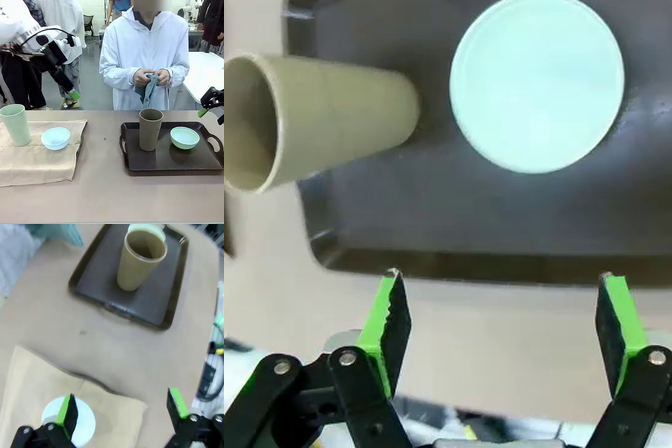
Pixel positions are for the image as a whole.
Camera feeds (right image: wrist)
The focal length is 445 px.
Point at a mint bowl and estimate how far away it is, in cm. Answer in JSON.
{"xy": [539, 81], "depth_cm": 31.9}
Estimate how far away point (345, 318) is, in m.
0.454
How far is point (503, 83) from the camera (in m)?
0.316
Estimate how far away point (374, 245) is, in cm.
41.7
